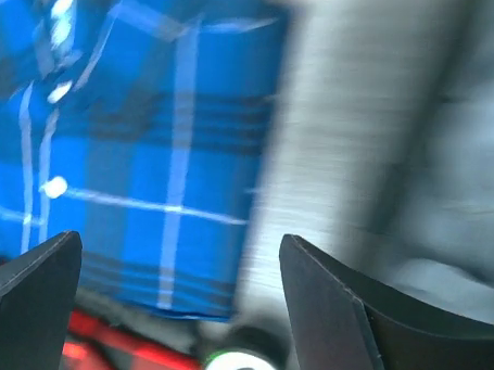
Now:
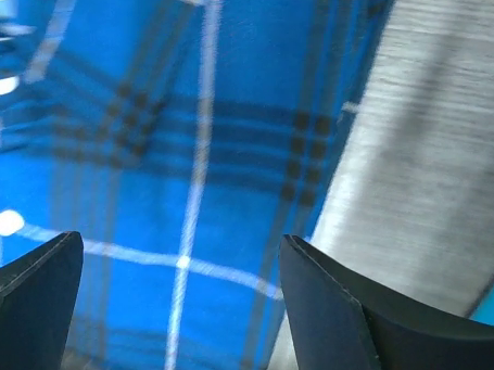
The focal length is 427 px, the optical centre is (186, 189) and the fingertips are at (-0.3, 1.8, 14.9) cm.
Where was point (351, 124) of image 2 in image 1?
[272, 108]
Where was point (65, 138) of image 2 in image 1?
[97, 124]
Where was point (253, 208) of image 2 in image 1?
[219, 165]
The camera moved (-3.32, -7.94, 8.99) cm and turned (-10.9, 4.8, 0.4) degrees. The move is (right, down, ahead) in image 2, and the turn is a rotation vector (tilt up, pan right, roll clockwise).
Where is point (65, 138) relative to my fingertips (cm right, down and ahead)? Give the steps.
Match in image 1: (97, 124)
Lens distortion: small
With the camera's turn undone = (97, 124) rotated by (10.9, -4.8, -0.4) degrees = (53, 36)
Parallax in y = 36 - 138 = -102 px
Pixels from centre = 36 - 189 = -153 px
Depth = (focal length · move down - pixels from centre · move ahead) / parallax = (427 · (-7.94) - (-153) · 8.99) / (-102) = (-3390.38 - (-1375.47)) / (-102) = -2014.91 / (-102) = 19.8 cm
Right of the camera = (x - centre x) · depth / focal length = (65 - 186) · 19.8 / 427 = -5.6 cm
Down from the camera = (y - centre y) · depth / focal length = (138 - 189) · 19.8 / 427 = -2.4 cm
From the fingertips = (right, down, depth) - fingertips = (-5.6, -2.4, 19.8) - (-0.3, 1.8, 14.9) = (-5.3, -4.2, 4.9) cm
Between the fingers? no
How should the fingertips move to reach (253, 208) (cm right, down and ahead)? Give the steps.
Match in image 1: (219, 165)
Lens distortion: small
With the camera's turn undone = (219, 165) rotated by (10.9, -4.8, -0.4) degrees = (183, 82)
Parallax in y = 82 - 208 = -126 px
Pixels from centre = 82 - 189 = -107 px
Depth = (focal length · move down - pixels from centre · move ahead) / parallax = (427 · (-7.94) - (-107) · 8.99) / (-126) = (-3390.38 - (-961.93)) / (-126) = -2428.45 / (-126) = 19.3 cm
Right of the camera = (x - centre x) · depth / focal length = (253 - 186) · 19.3 / 427 = 3.0 cm
Down from the camera = (y - centre y) · depth / focal length = (208 - 189) · 19.3 / 427 = 0.9 cm
From the fingertips = (right, down, depth) - fingertips = (3.0, 0.9, 19.3) - (-0.3, 1.8, 14.9) = (3.3, -0.9, 4.4) cm
Between the fingers? no
